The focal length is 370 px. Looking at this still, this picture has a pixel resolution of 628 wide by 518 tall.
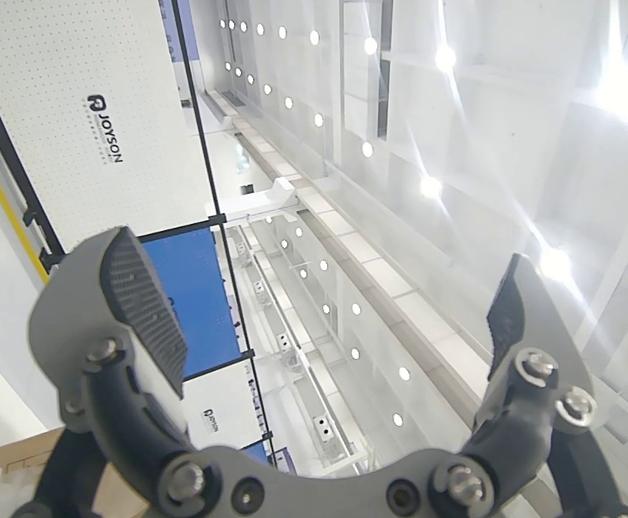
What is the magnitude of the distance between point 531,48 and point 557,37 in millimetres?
273

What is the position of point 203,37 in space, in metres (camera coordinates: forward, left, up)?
(8.702, 2.728, 5.446)

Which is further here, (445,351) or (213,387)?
(445,351)

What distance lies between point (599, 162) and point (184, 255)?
3845 mm

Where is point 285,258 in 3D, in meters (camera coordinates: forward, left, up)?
(8.578, 0.651, 0.022)

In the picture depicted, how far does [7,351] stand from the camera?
174.3 cm

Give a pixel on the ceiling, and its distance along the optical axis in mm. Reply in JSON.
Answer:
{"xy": [515, 62], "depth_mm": 3692}

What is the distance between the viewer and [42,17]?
1.71m

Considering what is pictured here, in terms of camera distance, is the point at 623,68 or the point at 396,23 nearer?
the point at 623,68

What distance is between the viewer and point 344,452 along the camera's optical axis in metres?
6.32

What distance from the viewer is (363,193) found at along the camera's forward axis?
260.05 inches

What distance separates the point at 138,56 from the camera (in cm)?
190.1

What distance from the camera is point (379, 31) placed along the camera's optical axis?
16.713 ft

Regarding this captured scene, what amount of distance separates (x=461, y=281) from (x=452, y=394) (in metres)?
1.53

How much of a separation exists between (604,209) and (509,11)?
2.23m

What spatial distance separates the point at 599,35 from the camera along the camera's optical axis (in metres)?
2.94

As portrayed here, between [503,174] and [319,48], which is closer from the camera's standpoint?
[503,174]

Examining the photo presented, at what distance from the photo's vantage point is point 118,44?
1854 millimetres
